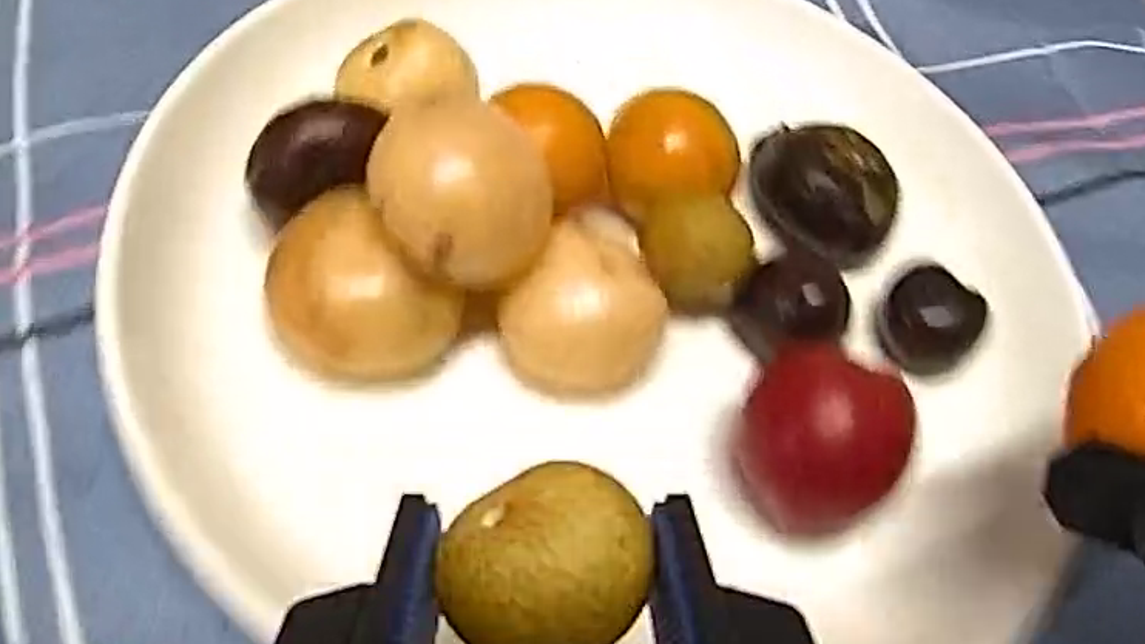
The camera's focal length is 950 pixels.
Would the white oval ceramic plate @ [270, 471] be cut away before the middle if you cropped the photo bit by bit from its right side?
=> No
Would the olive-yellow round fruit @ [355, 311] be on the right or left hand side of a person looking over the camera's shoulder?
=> Left
